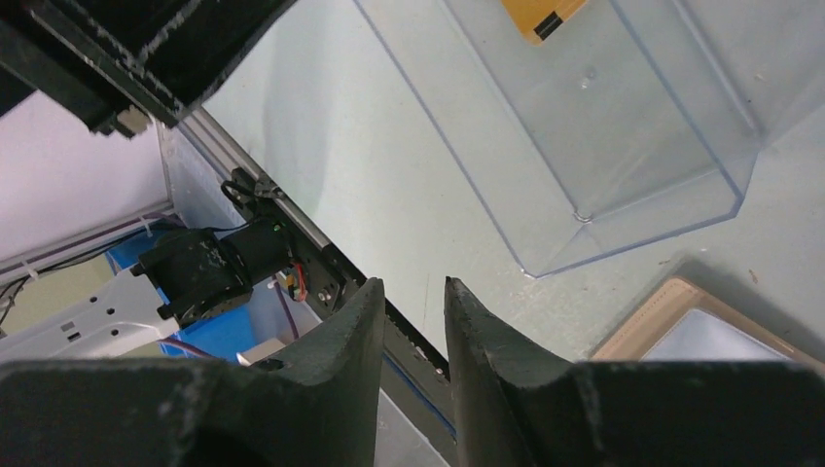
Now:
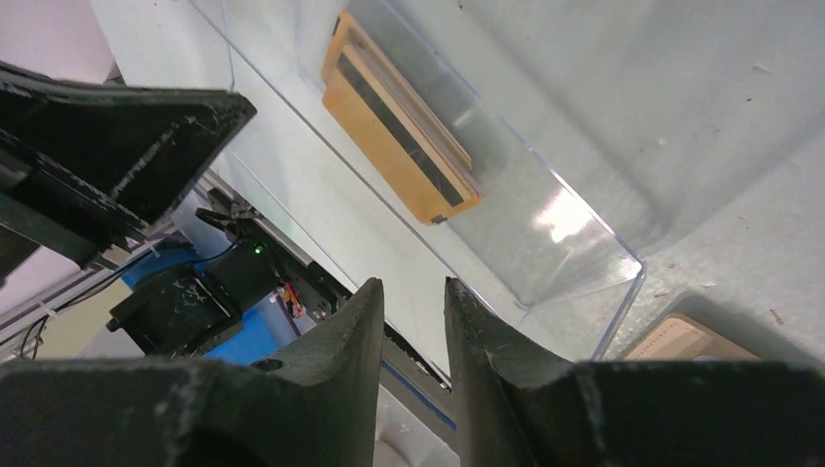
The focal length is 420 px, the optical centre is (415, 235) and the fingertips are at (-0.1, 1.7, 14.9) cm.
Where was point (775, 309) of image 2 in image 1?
[753, 269]
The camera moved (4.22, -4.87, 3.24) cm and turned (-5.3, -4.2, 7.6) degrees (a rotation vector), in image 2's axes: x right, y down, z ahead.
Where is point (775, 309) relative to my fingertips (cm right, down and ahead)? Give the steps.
In image 1: (753, 269)
Lens distortion: small
Corrected for the turn = (753, 269) rotated by (5.3, 4.2, -7.6) degrees = (807, 181)
Disparity in y = 181 - 309 = -128 px
Pixels from centre = 181 - 235 = -54 px
Depth = (focal length * move down - pixels from centre * move ahead) / disparity = (420 * (-4.87) - (-54) * 3.24) / (-128) = (-2045.4 - (-174.96)) / (-128) = -1870.44 / (-128) = 14.6 cm
Right of the camera ~ 12.7 cm
Down from the camera ~ 2.6 cm
From the fingertips = (right, down, depth) - fingertips = (12.7, 2.6, 14.6) - (-0.1, 1.7, 14.9) = (12.8, 0.9, -0.3) cm
Between the fingers? no
